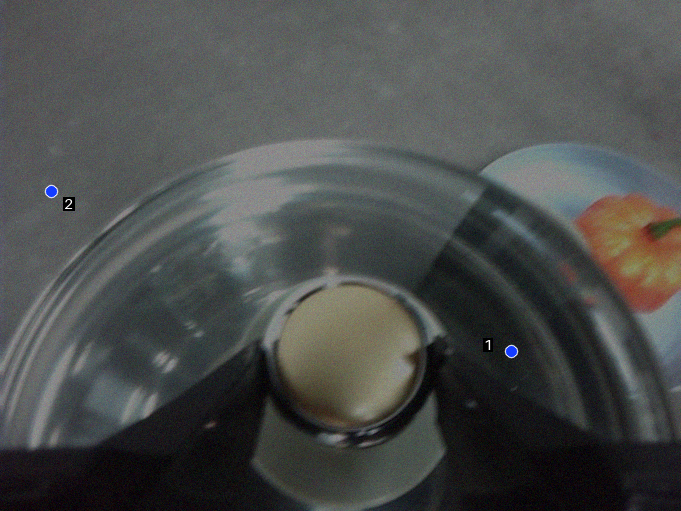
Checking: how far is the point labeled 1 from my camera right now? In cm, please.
21.0
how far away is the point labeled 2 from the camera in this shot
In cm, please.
38.4
